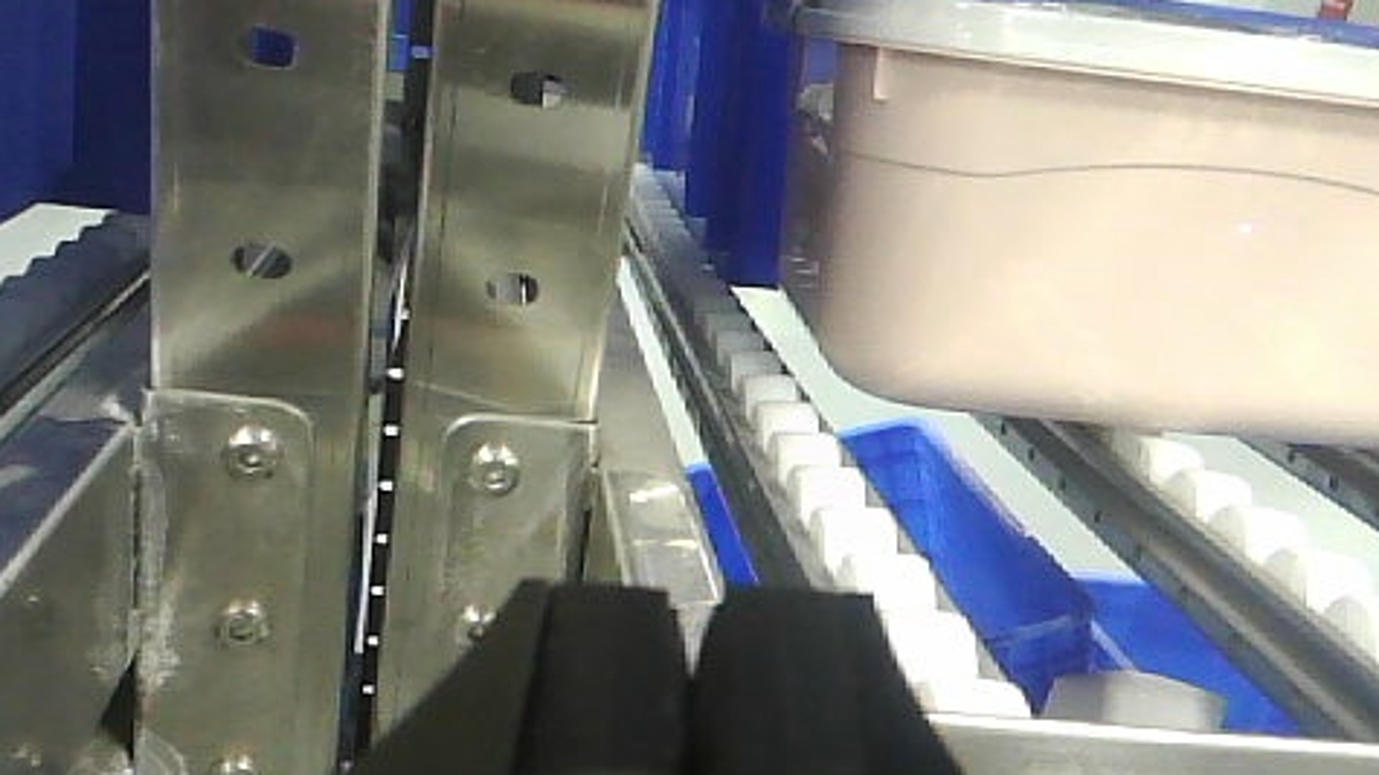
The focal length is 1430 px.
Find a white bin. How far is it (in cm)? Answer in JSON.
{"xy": [1084, 216], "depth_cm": 54.3}
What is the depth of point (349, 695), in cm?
35.5
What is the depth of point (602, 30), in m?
0.32
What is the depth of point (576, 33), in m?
0.32
